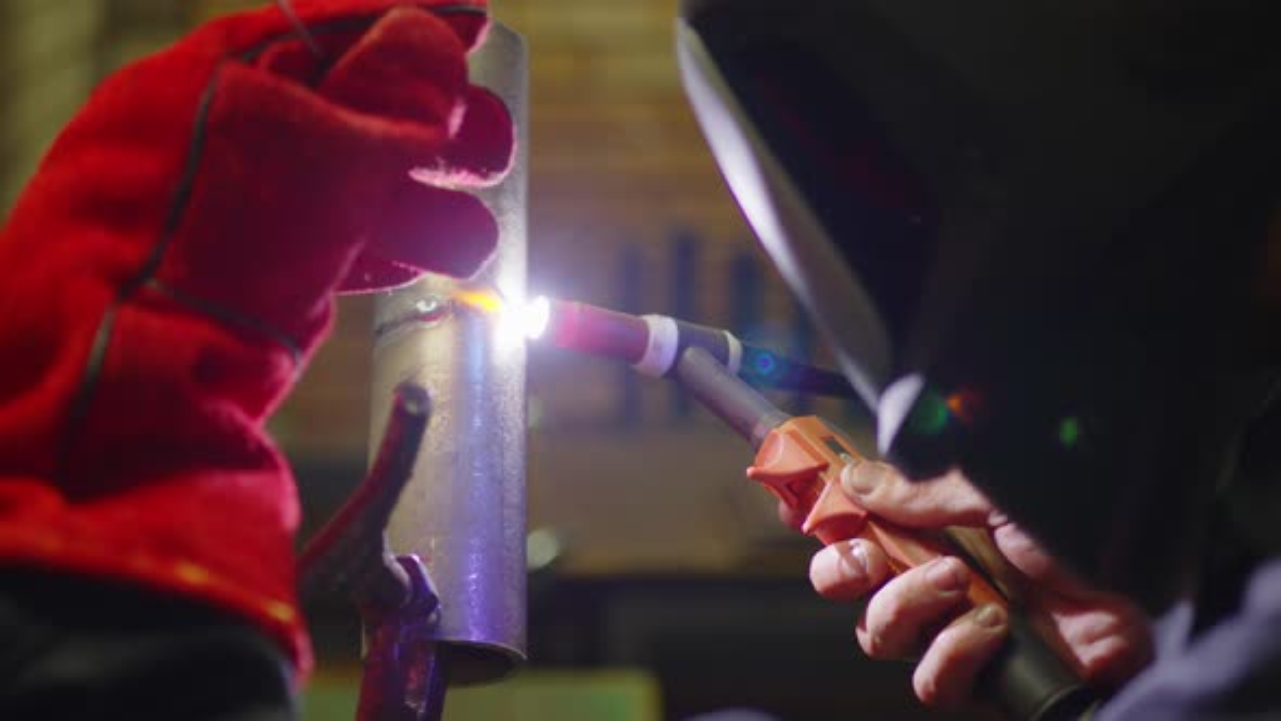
Prompt: Tell me the distance between the camera and point 802,224. In mm, please. Roughly is fine. Just the number.
Response: 846

Prompt: Where along the depth axis is the steel tube at 470,426, counting from the camera in mm? Roughly is fine. Just the number.
Response: 909

Prompt: Could you estimate how far the welding torch at 669,342 is from the camera in mm? Roughly is fine. Just the number.
Response: 980

Prompt: how far away is point 107,396 from the welding torch at 669,342
In mm, please. Roughly is fine. Just the number.
Response: 311

Prompt: What depth does the camera see point 107,396 at in mm? Roughly is fine. Just the number.
Response: 731

